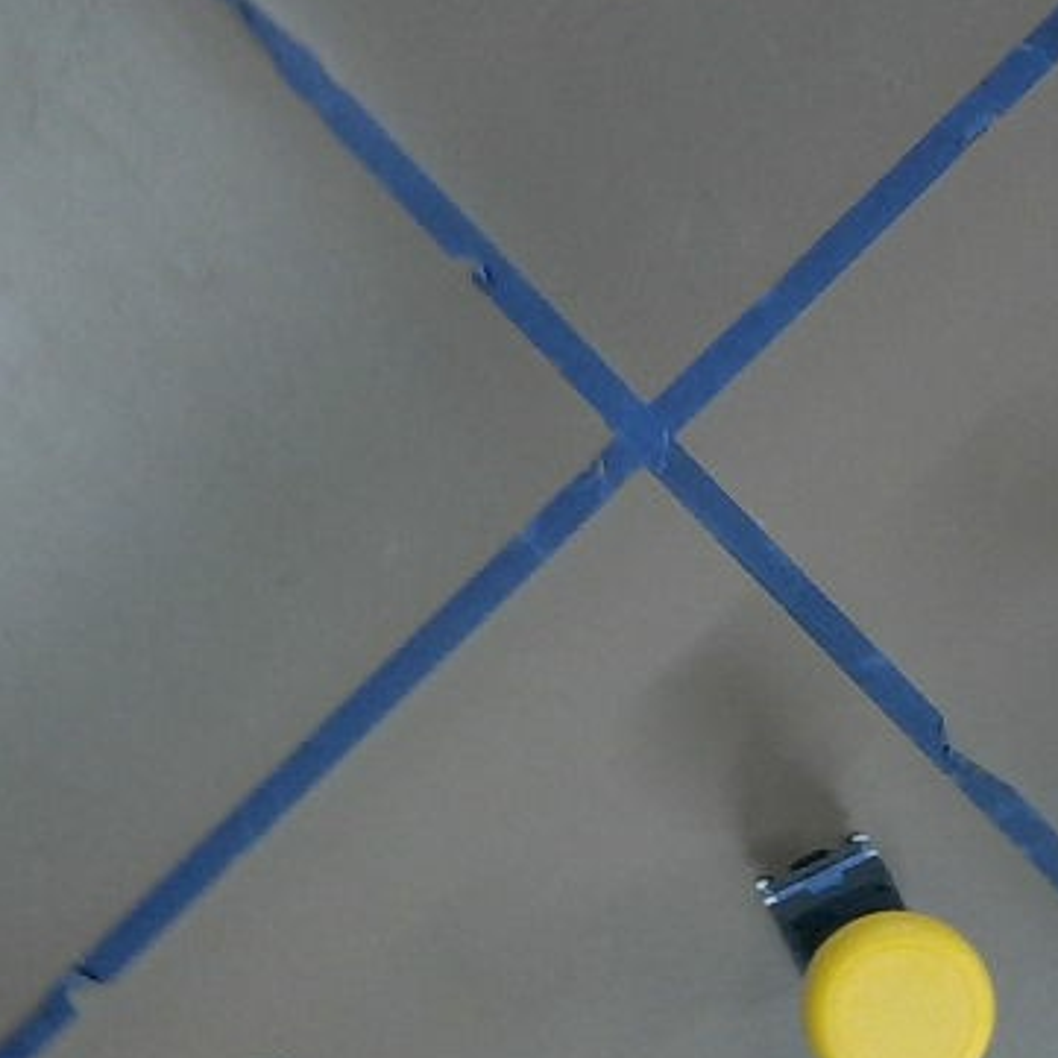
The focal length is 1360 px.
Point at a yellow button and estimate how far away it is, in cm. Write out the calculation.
Pixel: (898, 989)
Endpoints: (804, 1008), (994, 1008)
Size in the image = 994 − 804 = 190 px
Real size ≈ 3.9 cm
Distance from the camera = focal length × real size / size in the image = 1360 × 3.9 / 190 = 27.9 cm
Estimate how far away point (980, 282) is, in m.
0.34
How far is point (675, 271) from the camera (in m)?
0.34
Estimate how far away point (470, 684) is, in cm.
34.7
